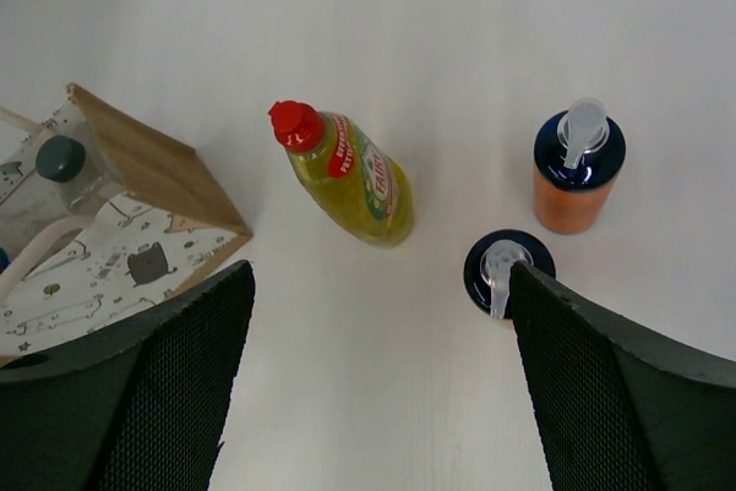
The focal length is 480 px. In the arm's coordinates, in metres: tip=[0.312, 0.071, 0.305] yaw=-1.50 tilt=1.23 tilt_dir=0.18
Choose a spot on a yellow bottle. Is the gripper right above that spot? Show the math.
Yellow bottle: pixel (355, 183)
Spot straight below the gripper: (476, 334)
Error right in the picture ~ -0.065 m
Error up in the picture ~ 0.093 m
Picture right, in the arm's axes = (cos(yaw), sin(yaw)) = (cos(-1.50), sin(-1.50)) = (0.071, -0.997)
Picture up, in the arm's axes = (-sin(yaw), cos(yaw)) = (0.997, 0.071)
Move = error right * picture right + error up * picture up = -0.065 * (0.071, -0.997) + 0.093 * (0.997, 0.071) = (0.088, 0.071) m
New position = tip + move = (0.312, 0.071) + (0.088, 0.071) = (0.400, 0.142) m
Distance to move = sqrt(0.088**2 + 0.071**2) = 0.113 m
Lined up (within 0.02 m)? 0.113 >= 0.02, so no
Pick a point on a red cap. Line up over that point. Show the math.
Red cap: pixel (298, 125)
Spot straight below the gripper: (476, 334)
Error right in the picture ~ -0.078 m
Error up in the picture ~ 0.106 m
Picture right, in the arm's axes = (cos(yaw), sin(yaw)) = (cos(-1.50), sin(-1.50)) = (0.071, -0.997)
Picture up, in the arm's axes = (-sin(yaw), cos(yaw)) = (0.997, 0.071)
Move = error right * picture right + error up * picture up = -0.078 * (0.071, -0.997) + 0.106 * (0.997, 0.071) = (0.100, 0.085) m
New position = tip + move = (0.312, 0.071) + (0.100, 0.085) = (0.412, 0.156) m
Distance to move = sqrt(0.100**2 + 0.085**2) = 0.131 m
Lined up already (within 0.02 m)? 0.131 >= 0.02, so no
